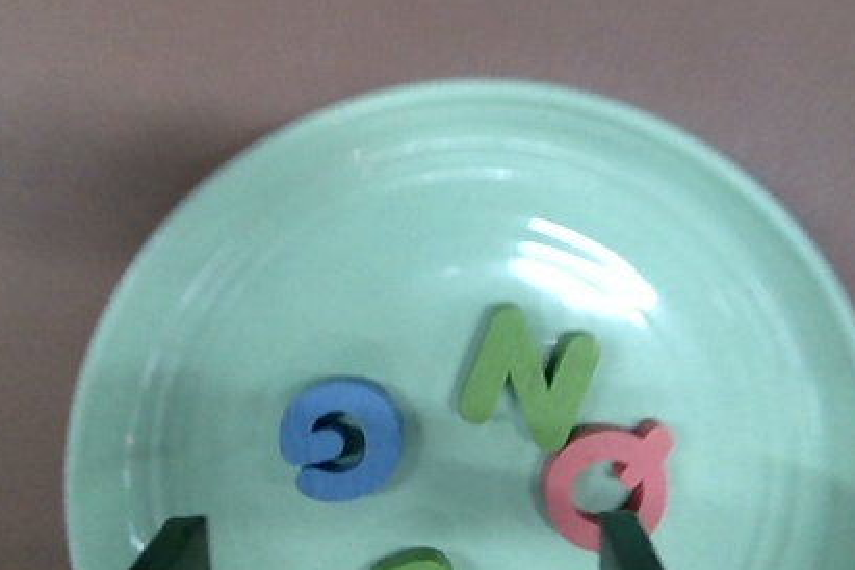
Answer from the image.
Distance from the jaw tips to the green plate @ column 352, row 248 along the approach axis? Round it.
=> 5 cm.
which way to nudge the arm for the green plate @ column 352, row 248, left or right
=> Left.
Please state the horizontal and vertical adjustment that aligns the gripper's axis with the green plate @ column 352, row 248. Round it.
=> 2 cm to the left; 5 cm up.
